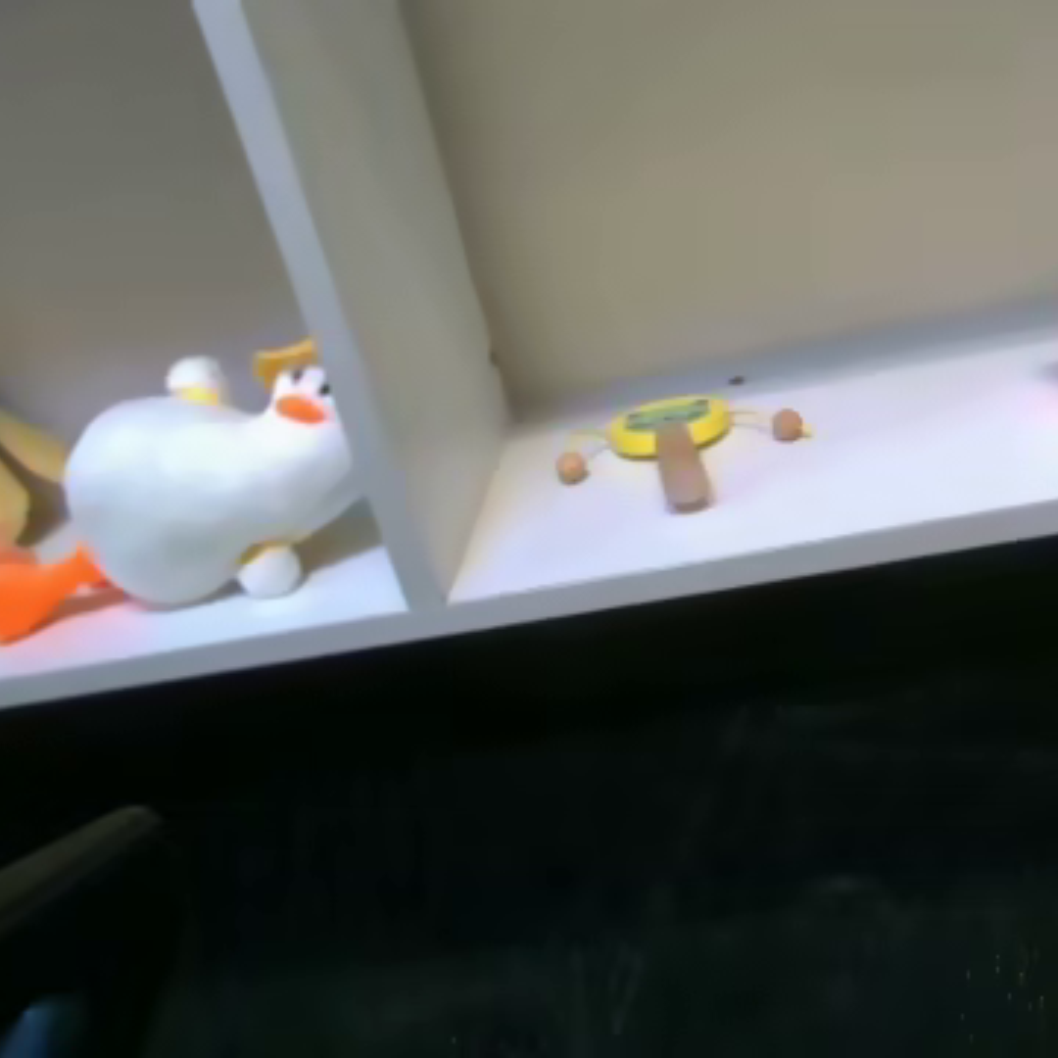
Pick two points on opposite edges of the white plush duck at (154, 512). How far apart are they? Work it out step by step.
Physical span ≈ 7.3 cm
Endpoints: (136, 401), (170, 604)
Apparent span = √((170 − 136)² + (604 − 401)²) = 206 px
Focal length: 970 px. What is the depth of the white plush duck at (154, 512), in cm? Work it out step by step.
Distance from the camera = focal length × physical span / apparent span = 970 × 7.3 / 206 = 34.4 cm
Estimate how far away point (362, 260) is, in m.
0.305
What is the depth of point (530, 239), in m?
0.440
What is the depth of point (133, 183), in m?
0.420
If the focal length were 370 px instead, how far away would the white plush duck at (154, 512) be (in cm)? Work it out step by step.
Distance from the camera = focal length × physical span / apparent span = 370 × 7.3 / 206 = 13.1 cm
